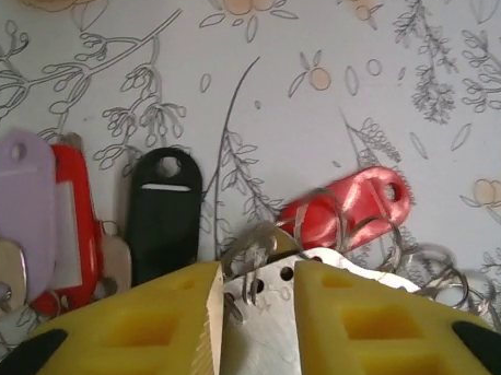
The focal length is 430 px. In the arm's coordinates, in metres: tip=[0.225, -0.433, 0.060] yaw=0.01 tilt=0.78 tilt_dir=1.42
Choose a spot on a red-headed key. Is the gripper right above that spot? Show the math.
Red-headed key: pixel (78, 260)
Where the gripper would land: (238, 274)
Error right in the image: about -0.048 m
Error up in the image: about 0.004 m
Image right, in the arm's axes = (cos(yaw), sin(yaw)) = (cos(0.01), sin(0.01)) = (1.000, 0.010)
Image up, in the arm's axes = (-sin(yaw), cos(yaw)) = (-0.010, 1.000)
Move = error right * image right + error up * image up = -0.048 * (1.000, 0.010) + 0.004 * (-0.010, 1.000) = (-0.048, 0.004) m
Goal = tip + move = (0.225, -0.433) + (-0.048, 0.004) = (0.177, -0.429) m
Distance to move = sqrt((-0.048)^2 + 0.004^2) = 0.048 m
Lined up (within 0.02 m)? 0.048 >= 0.02, so no
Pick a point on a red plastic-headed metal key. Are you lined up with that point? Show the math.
Red plastic-headed metal key: pixel (374, 191)
Where the gripper would land: (238, 274)
Error right in the image: about 0.047 m
Error up in the image: about 0.027 m
Image right, in the arm's axes = (cos(yaw), sin(yaw)) = (cos(0.01), sin(0.01)) = (1.000, 0.010)
Image up, in the arm's axes = (-sin(yaw), cos(yaw)) = (-0.010, 1.000)
Move = error right * image right + error up * image up = 0.047 * (1.000, 0.010) + 0.027 * (-0.010, 1.000) = (0.047, 0.027) m
Goal = tip + move = (0.225, -0.433) + (0.047, 0.027) = (0.272, -0.406) m
Distance to move = sqrt(0.047^2 + 0.027^2) = 0.054 m
Lined up (within 0.02 m)? 0.054 >= 0.02, so no
